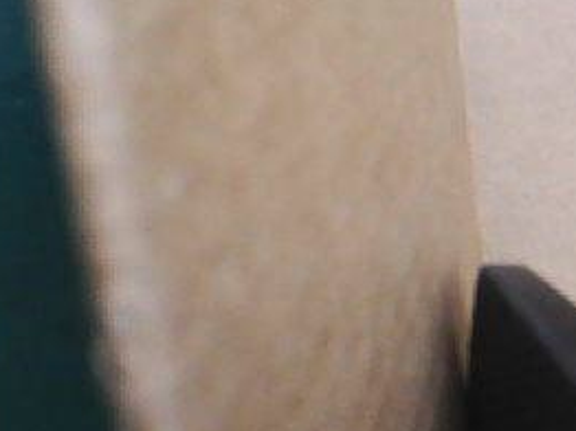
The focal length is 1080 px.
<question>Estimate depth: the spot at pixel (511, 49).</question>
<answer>Around 15.4 cm.</answer>
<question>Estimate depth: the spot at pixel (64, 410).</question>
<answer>Around 17.1 cm.</answer>
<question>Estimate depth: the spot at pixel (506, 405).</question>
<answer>Around 11.2 cm.</answer>
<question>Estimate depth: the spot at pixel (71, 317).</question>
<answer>Around 16.6 cm.</answer>
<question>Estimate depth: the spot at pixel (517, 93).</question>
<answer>Around 15.7 cm.</answer>
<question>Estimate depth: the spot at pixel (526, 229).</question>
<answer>Around 16.3 cm.</answer>
